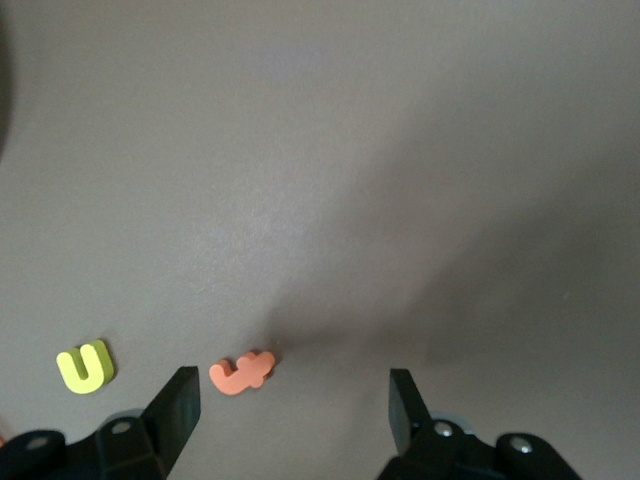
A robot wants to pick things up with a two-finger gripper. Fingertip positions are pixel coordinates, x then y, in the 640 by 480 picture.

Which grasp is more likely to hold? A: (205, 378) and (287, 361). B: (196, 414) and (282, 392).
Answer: A

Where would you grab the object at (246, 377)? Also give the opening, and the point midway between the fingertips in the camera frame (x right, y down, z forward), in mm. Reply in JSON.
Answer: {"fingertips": [[232, 333], [259, 405]], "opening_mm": 39, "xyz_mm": [-38, 64, 193]}

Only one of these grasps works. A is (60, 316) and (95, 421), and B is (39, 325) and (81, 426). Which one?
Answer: A

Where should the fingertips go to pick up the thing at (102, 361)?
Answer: [[53, 375], [127, 356]]

